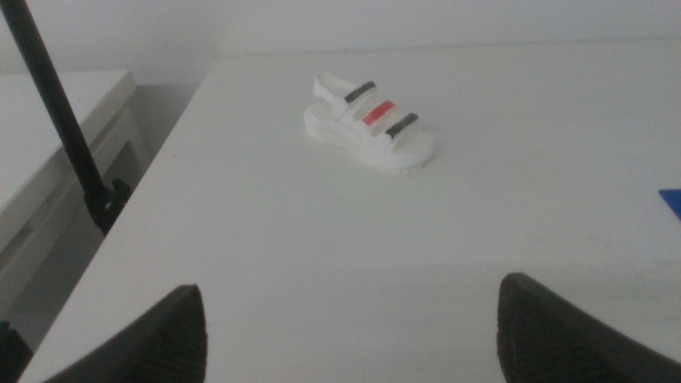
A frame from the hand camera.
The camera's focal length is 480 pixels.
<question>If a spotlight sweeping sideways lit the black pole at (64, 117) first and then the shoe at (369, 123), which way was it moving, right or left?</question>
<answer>Right</answer>
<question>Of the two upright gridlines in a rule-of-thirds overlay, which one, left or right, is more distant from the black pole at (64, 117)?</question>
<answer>Right</answer>
